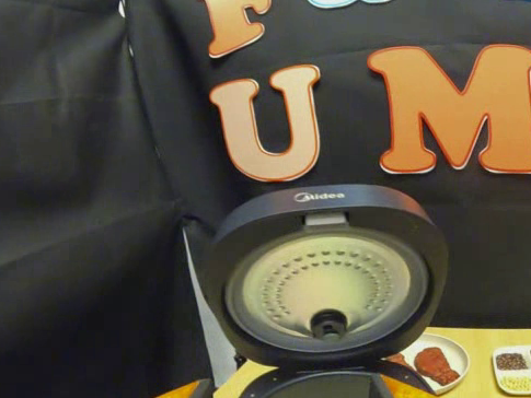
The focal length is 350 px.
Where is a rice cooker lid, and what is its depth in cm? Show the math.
Pixel: (320, 279)
Edge pixels: (198, 276), (445, 276)
Size in pixels = 445 − 198 = 247 px
Actual size ≈ 23.3 cm
Depth = focal length × actual size / size in pixels = 350 × 23.3 / 247 = 33.0 cm
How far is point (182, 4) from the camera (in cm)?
85.6
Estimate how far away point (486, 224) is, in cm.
63.5
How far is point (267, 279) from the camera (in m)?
0.34
